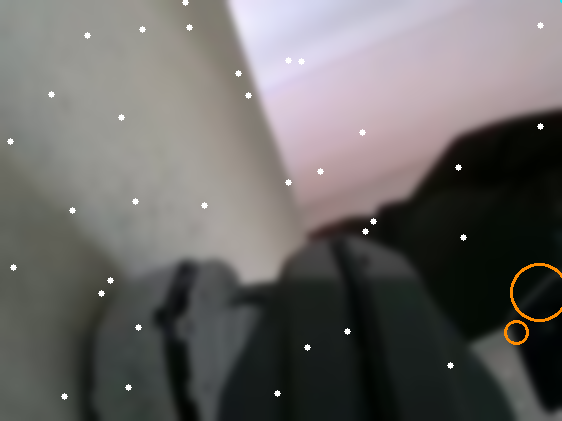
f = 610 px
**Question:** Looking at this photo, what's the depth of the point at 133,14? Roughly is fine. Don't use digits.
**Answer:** Thirty-seven centimetres

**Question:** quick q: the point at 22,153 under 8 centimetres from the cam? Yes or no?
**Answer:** No

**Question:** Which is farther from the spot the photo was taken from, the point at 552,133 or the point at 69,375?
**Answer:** The point at 552,133

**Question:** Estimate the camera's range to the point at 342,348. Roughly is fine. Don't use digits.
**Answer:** Seven centimetres

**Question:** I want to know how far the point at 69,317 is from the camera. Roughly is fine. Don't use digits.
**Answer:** Eighteen centimetres

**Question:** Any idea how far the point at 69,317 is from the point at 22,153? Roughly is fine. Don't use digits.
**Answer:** Six centimetres

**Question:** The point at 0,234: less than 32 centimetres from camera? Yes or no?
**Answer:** Yes

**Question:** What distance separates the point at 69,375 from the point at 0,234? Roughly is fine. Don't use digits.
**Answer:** Four centimetres

